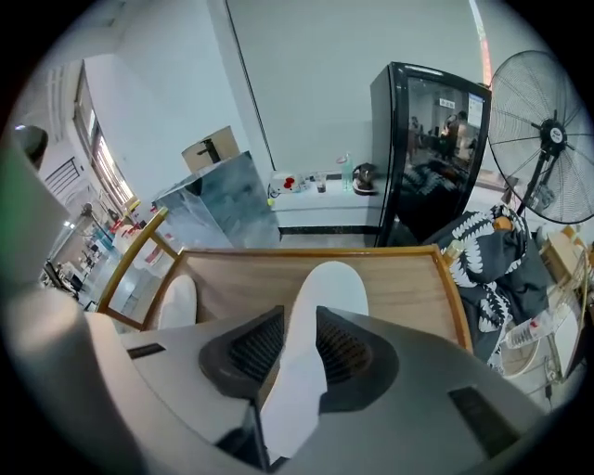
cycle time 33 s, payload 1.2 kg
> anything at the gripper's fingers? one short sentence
A long white sole-shaped piece is between the fingers.
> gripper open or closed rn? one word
Open
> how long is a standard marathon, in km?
About 42.2 km
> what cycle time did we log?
33 s
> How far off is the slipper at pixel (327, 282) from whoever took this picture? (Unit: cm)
Roughly 21.6 cm.
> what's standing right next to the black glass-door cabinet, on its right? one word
Fan
